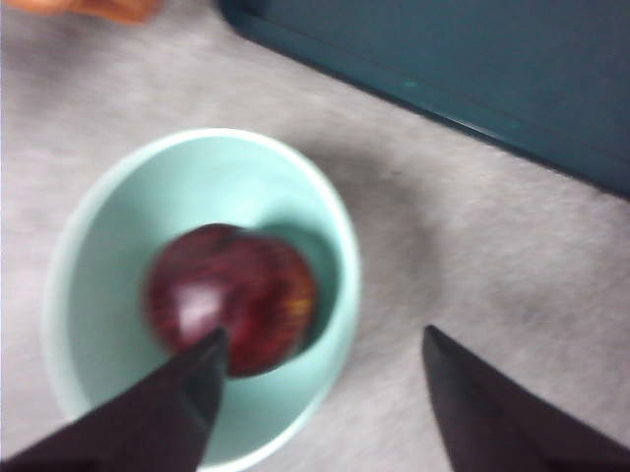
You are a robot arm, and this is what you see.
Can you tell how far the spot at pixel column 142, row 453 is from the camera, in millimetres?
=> 77 millimeters
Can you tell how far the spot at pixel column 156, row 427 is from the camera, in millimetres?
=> 81 millimeters
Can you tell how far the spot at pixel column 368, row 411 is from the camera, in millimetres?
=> 184 millimeters
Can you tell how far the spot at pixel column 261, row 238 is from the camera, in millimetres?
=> 169 millimeters
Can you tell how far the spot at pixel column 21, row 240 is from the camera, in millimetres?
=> 260 millimeters
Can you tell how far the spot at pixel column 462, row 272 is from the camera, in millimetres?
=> 184 millimeters
